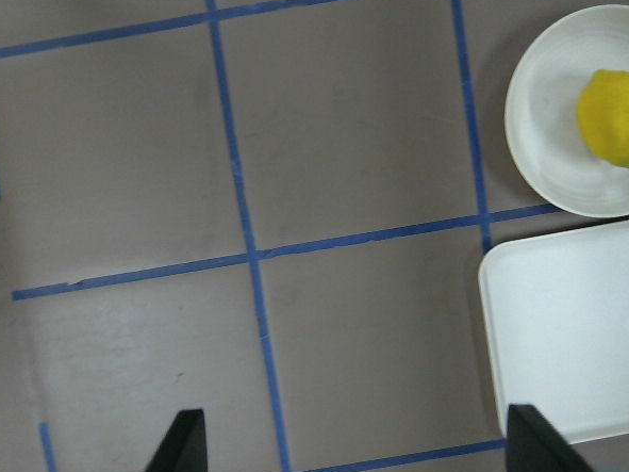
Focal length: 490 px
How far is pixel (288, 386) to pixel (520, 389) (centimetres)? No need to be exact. 24 centimetres.
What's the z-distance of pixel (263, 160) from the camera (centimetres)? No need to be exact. 50 centimetres.
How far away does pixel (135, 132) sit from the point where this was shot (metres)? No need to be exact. 0.49 metres.
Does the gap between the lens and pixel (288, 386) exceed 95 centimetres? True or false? False.
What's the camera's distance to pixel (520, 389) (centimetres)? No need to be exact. 51 centimetres.
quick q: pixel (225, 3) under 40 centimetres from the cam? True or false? False.
